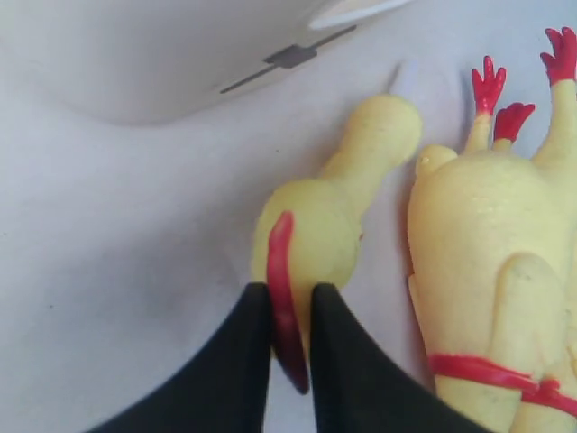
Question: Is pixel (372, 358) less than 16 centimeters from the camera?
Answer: yes

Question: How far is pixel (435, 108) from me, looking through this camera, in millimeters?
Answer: Looking through the camera, pixel (435, 108) is about 340 millimeters away.

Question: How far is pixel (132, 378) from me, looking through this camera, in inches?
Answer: Pixel (132, 378) sits 6.6 inches from the camera.

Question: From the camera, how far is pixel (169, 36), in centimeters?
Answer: Pixel (169, 36) sits 11.8 centimeters from the camera.

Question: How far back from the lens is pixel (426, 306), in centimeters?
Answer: Seen from the camera, pixel (426, 306) lies at a depth of 23.8 centimeters.

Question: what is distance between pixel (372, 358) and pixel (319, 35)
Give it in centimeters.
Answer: Measured point to point, pixel (372, 358) and pixel (319, 35) are 11.1 centimeters apart.

